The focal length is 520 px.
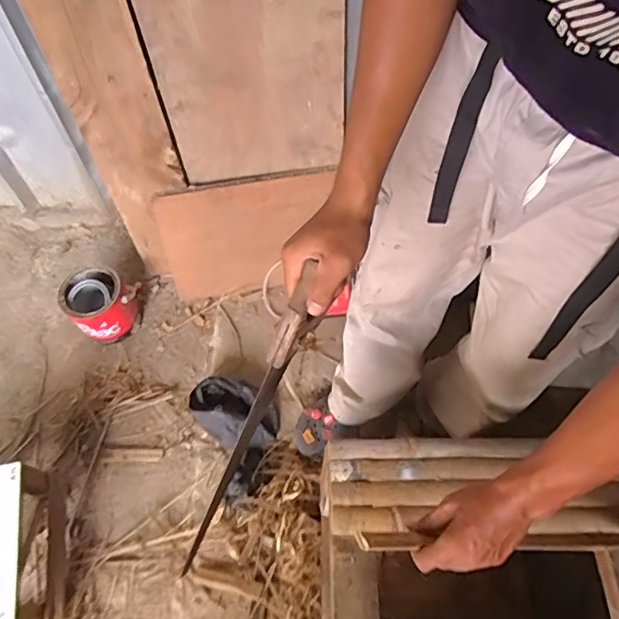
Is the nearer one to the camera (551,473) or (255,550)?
(551,473)

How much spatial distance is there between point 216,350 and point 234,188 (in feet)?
1.331

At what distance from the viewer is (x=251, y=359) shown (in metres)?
1.281

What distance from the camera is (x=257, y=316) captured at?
1.354m

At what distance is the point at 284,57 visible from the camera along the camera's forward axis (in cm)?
101.5

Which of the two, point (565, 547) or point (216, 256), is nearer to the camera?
point (565, 547)

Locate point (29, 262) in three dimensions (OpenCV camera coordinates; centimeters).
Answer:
(-81.0, -13.7, 150.8)

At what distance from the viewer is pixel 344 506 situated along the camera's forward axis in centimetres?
68.3

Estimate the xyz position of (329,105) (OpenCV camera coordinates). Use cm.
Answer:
(4.1, -43.3, 110.6)

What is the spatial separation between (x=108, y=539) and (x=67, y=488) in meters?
0.150

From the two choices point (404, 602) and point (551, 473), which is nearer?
point (551, 473)

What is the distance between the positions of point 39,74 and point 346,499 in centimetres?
120.2

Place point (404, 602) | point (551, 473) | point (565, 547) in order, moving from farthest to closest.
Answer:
point (404, 602) > point (565, 547) > point (551, 473)

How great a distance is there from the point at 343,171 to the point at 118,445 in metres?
1.003

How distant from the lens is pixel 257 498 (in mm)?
1096

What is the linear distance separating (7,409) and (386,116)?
48.13 inches

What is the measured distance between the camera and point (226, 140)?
3.810ft

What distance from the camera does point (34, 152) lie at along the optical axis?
1372 millimetres

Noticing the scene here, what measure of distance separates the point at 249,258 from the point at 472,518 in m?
0.937

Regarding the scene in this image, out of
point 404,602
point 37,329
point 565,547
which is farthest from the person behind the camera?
point 37,329

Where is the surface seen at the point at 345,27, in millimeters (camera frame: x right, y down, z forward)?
(67, -524, 968)

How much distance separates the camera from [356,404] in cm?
111.2

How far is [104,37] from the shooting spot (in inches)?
37.77
